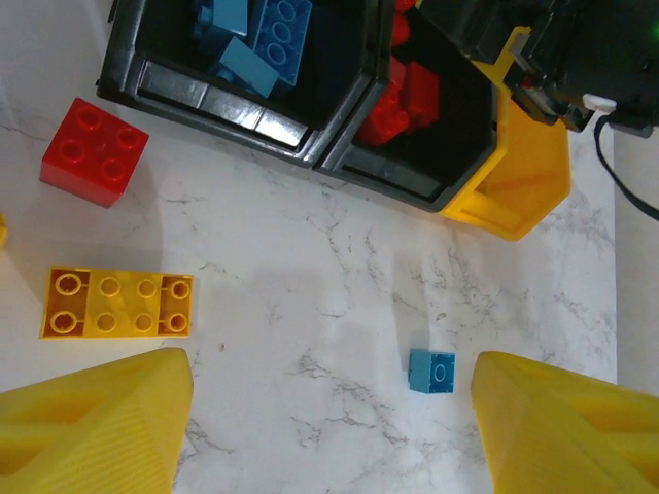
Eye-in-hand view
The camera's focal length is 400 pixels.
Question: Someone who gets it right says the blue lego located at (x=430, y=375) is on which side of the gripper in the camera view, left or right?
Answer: Right

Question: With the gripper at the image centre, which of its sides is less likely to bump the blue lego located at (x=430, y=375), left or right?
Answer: Left

